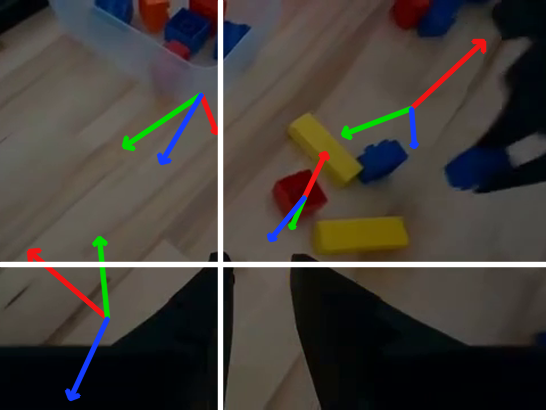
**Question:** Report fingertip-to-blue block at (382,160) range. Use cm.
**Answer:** 24

